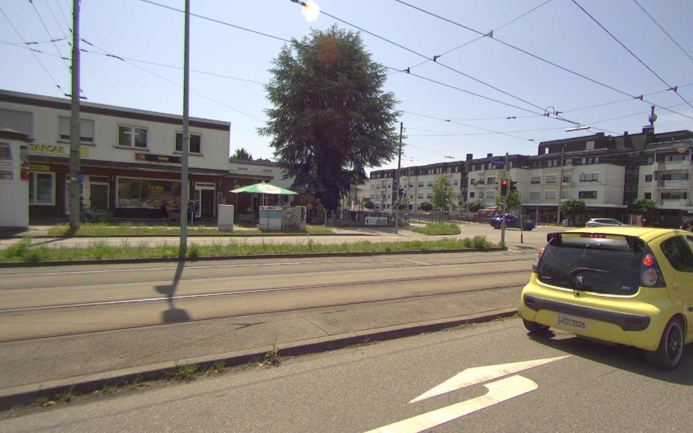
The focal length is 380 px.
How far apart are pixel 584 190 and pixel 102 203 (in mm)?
72835

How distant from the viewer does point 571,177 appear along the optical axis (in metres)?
65.9

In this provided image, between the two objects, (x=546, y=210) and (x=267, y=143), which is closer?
(x=267, y=143)

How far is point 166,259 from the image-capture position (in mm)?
9627

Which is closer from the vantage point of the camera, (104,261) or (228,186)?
(104,261)

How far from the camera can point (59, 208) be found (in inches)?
958

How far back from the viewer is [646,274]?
13.1 feet

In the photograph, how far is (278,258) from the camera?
10.7 m

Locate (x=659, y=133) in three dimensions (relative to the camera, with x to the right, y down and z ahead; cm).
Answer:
(5173, -1326, 6268)

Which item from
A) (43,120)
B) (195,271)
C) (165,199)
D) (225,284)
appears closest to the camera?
(225,284)

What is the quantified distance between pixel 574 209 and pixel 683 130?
2066 cm

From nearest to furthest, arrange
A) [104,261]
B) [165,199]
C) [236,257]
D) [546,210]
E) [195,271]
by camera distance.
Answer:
[195,271], [104,261], [236,257], [165,199], [546,210]

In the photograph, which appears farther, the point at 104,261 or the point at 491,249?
the point at 491,249

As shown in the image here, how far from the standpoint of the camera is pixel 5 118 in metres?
21.4

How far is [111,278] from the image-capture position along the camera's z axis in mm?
7255

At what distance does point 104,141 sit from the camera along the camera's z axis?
2365cm

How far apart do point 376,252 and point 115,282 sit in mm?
7903

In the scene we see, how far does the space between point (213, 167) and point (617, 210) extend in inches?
2644

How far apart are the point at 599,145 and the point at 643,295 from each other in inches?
2798

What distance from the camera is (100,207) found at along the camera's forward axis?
2292 cm

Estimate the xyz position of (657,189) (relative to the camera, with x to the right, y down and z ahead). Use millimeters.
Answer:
(49509, -4179, 60201)

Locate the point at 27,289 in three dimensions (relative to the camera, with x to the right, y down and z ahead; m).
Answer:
(-5.10, 1.13, 6.18)

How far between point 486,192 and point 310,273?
7448cm
